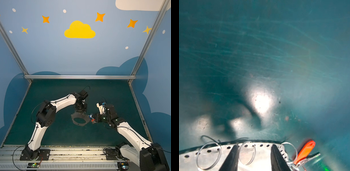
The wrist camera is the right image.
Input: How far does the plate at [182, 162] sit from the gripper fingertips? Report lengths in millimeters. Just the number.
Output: 70
